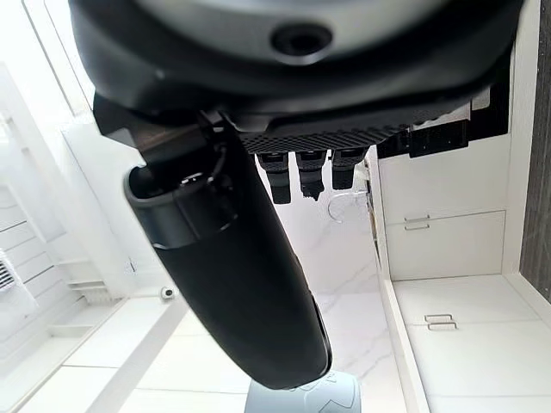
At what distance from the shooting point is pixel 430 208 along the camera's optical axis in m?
1.357

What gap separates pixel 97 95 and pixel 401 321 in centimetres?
150.9

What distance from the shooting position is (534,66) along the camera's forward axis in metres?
1.034

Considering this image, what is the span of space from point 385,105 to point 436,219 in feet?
5.140

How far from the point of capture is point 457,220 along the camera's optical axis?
53.27 inches

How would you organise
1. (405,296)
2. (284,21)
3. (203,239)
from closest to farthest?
(284,21) < (203,239) < (405,296)

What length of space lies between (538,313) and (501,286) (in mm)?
204

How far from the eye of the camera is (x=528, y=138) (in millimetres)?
1142

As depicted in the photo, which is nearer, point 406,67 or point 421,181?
point 406,67

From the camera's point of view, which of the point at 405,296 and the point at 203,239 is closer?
the point at 203,239

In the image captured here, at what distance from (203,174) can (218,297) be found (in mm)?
34

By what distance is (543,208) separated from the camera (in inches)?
45.61

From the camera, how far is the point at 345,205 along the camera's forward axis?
1955 mm

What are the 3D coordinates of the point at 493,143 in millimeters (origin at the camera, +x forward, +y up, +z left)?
(1180, 337, -1011)

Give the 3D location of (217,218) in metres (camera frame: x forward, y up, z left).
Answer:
(0.064, -0.001, 0.014)

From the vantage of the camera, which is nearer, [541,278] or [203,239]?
[203,239]

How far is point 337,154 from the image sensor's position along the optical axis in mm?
139

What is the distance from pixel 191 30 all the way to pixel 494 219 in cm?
170.8

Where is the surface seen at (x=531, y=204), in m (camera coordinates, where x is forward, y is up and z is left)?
(1.228, 0.058, -1.241)

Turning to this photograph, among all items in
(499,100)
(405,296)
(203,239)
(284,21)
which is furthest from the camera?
(405,296)

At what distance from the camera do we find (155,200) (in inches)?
2.37

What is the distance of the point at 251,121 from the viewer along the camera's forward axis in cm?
5.8

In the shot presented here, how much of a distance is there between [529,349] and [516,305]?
0.828ft
